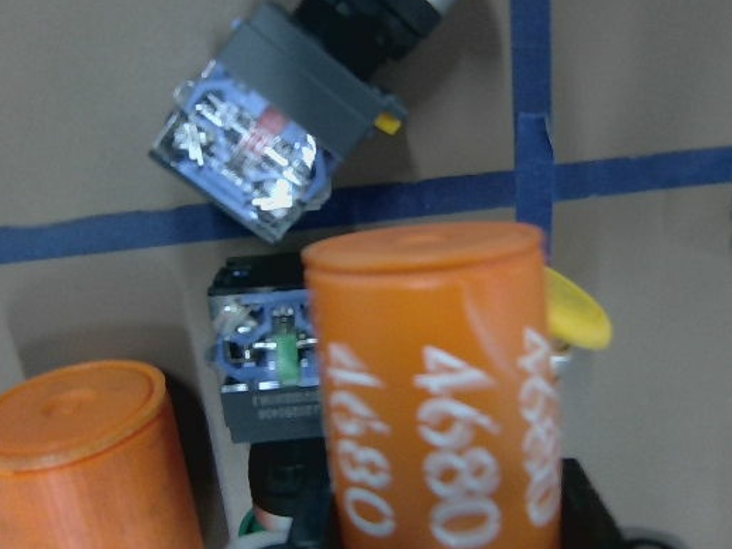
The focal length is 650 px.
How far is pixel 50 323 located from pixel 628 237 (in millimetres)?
160

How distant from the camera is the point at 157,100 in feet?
0.527

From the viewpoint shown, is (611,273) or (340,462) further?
(611,273)

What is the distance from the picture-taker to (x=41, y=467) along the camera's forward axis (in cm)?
14.1

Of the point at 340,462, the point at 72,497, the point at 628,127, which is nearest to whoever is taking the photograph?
the point at 340,462

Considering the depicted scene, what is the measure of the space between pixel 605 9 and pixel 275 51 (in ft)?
0.277

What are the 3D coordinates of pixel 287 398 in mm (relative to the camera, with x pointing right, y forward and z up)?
(-18, 152, -29)

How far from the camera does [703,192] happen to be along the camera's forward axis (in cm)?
17.4

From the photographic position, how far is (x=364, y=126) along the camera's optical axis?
13.4cm

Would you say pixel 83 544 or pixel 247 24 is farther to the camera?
pixel 83 544

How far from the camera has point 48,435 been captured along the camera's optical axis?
0.148 metres

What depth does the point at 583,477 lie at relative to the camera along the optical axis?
0.145 meters

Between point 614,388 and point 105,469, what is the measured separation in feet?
0.464

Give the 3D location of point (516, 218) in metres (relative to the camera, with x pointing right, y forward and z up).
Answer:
(0.041, 0.174, 0.015)

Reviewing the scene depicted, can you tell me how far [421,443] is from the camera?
0.363ft

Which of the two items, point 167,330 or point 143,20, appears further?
point 167,330

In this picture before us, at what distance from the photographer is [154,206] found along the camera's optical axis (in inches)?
6.69

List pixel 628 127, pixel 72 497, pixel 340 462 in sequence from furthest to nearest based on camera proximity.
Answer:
1. pixel 628 127
2. pixel 72 497
3. pixel 340 462

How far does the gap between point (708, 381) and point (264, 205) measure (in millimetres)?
147

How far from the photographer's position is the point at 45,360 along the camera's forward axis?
184mm

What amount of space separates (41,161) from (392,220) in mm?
89

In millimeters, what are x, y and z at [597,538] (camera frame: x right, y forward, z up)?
(42, 119, -48)
